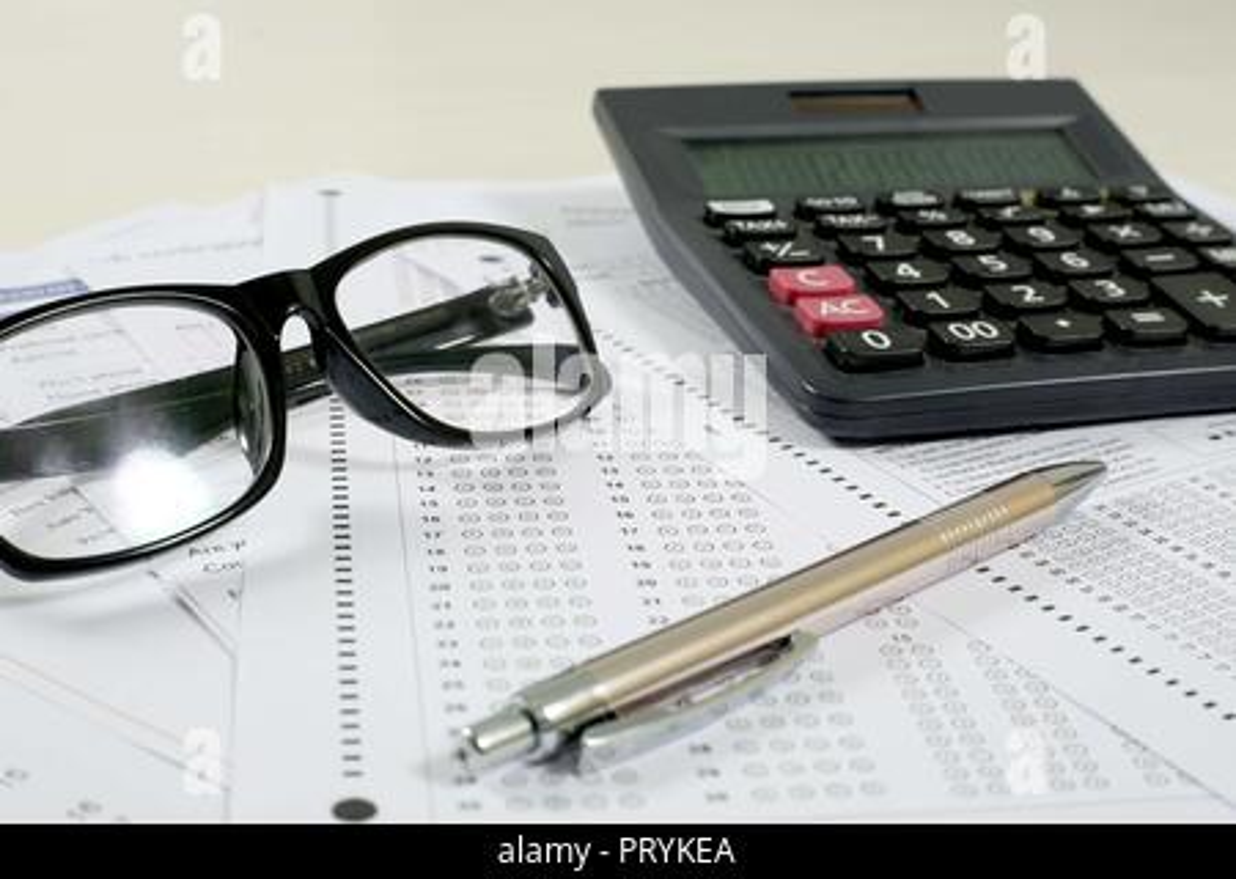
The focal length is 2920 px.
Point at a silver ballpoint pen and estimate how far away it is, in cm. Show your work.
Pixel: (756, 633)
Edges: (471, 765), (1102, 468)
Span in pixels = √((1102 - 471)² + (765 - 468)²) = 697 px
Physical span ≈ 11.9 cm
Distance from the camera = focal length × physical span / span in pixels = 2920 × 11.9 / 697 = 49.9 cm
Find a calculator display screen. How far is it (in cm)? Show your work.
Pixel: (885, 163)
Edges: (696, 166), (1083, 160)
Span in pixels = √((1083 - 696)² + (166 - 160)²) = 387 px
Physical span ≈ 9.2 cm
Distance from the camera = focal length × physical span / span in pixels = 2920 × 9.2 / 387 = 69.4 cm
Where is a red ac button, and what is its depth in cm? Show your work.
Pixel: (839, 314)
Edges: (795, 314), (883, 311)
Span in pixels = √((883 - 795)² + (314 - 311)²) = 88 px
Physical span ≈ 1.8 cm
Distance from the camera = focal length × physical span / span in pixels = 2920 × 1.8 / 88 = 59.7 cm
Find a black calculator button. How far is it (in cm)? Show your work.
Pixel: (874, 347)
Edges: (825, 350), (924, 344)
Span in pixels = √((924 - 825)² + (350 - 344)²) = 99 px
Physical span ≈ 2.0 cm
Distance from the camera = focal length × physical span / span in pixels = 2920 × 2.0 / 99 = 59.0 cm
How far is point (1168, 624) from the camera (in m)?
0.53
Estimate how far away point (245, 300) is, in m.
0.56
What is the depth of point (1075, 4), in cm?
92.1
